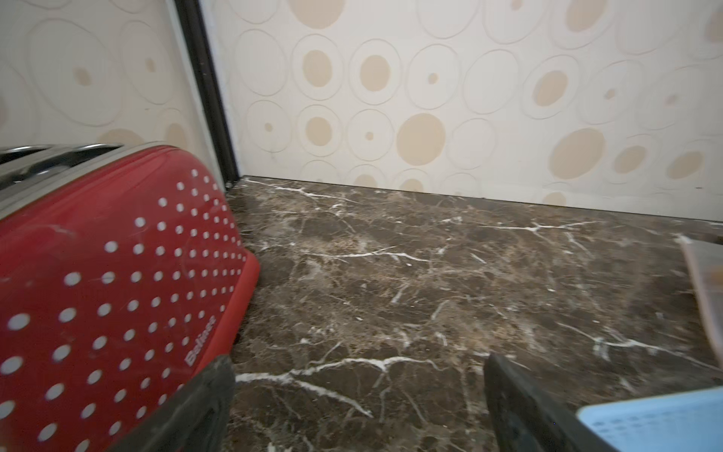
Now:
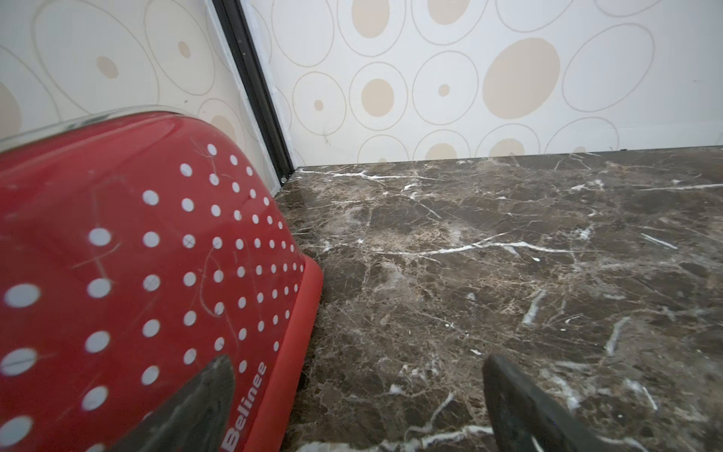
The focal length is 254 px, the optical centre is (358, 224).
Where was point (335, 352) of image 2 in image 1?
[264, 319]
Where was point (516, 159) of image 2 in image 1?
[415, 195]
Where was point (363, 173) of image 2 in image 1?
[301, 189]
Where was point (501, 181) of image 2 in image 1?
[401, 210]
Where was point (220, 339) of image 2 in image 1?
[191, 293]
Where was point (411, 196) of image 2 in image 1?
[337, 213]
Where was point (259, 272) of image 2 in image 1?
[216, 256]
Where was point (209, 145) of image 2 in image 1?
[193, 169]
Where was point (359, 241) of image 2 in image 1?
[292, 243]
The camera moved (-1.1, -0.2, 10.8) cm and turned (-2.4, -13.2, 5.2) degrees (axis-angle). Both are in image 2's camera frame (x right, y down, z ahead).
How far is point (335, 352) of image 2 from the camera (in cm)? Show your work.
Same point in image 1: (264, 319)
Lens distortion: small, but non-square pixels can throw off triangulation
Depth ≈ 21.8 cm
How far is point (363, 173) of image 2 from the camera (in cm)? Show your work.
Same point in image 1: (301, 189)
Lens distortion: small
With the camera's turn undone = (301, 189) rotated by (2.4, 13.2, -5.2) degrees = (357, 182)
Parallax in y = 182 - 173 = 9 px, too small to triangulate
Depth ≈ 45.0 cm
